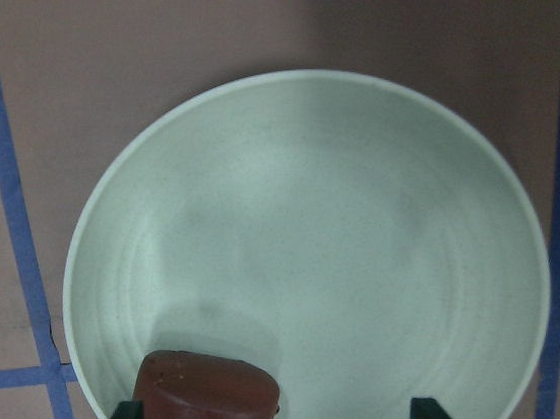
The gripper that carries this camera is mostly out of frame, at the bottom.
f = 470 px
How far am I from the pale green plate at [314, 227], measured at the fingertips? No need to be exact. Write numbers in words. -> Eight centimetres
